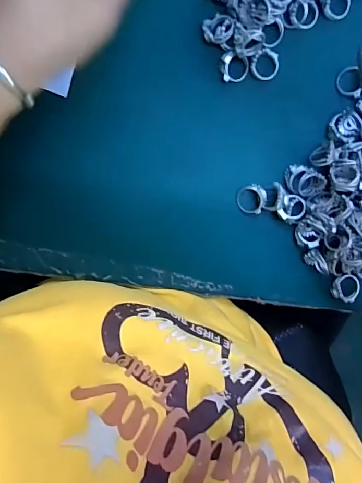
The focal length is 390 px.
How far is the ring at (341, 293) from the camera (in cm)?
32.3
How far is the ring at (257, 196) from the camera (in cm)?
30.8
